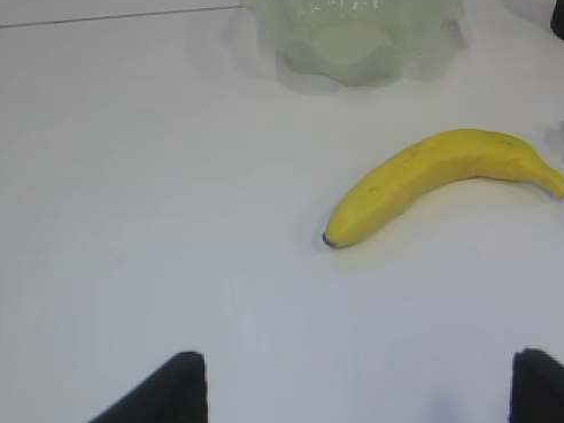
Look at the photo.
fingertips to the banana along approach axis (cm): 34.6
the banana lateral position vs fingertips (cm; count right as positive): 8.1
